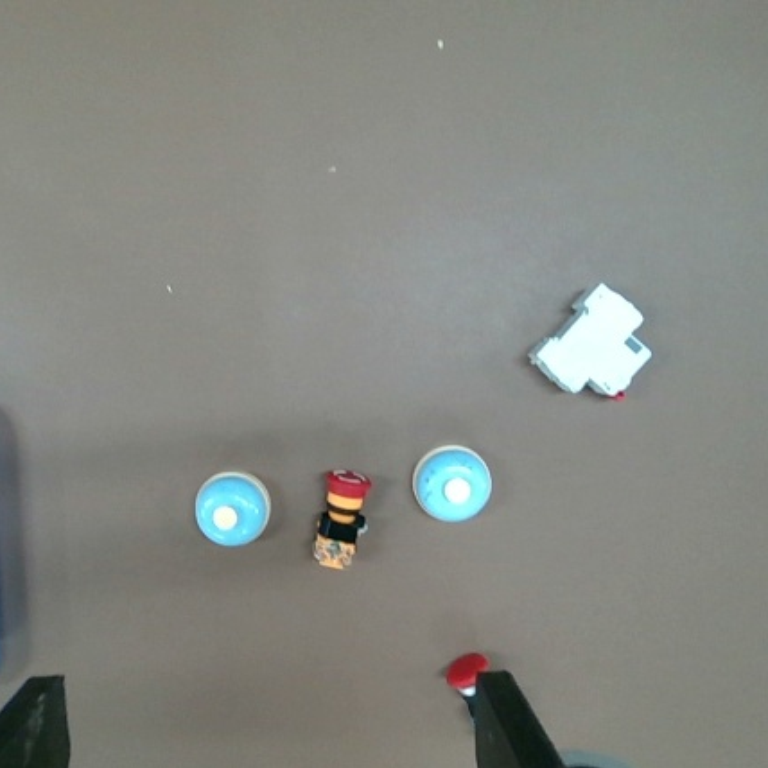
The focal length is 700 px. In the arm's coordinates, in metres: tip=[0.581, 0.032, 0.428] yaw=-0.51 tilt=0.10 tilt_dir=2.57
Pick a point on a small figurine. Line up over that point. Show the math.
Small figurine: at (338, 528)
Where the gripper would land: (351, 447)
Error right in the image: about -0.010 m
Error up in the image: about -0.064 m
Image right, in the arm's axes = (cos(yaw), sin(yaw)) = (cos(-0.51), sin(-0.51)) = (0.873, -0.488)
Image up, in the arm's axes = (-sin(yaw), cos(yaw)) = (0.488, 0.873)
Move = error right * image right + error up * image up = -0.010 * (0.873, -0.488) + (-0.064) * (0.488, 0.873) = (-0.040, -0.051) m
Goal = tip + move = (0.581, 0.032) + (-0.040, -0.051) = (0.541, -0.019) m
Distance to move = sqrt((-0.040)^2 + (-0.051)^2) = 0.065 m
Lined up to begin with (within 0.02 m)? 0.065 >= 0.02, so no
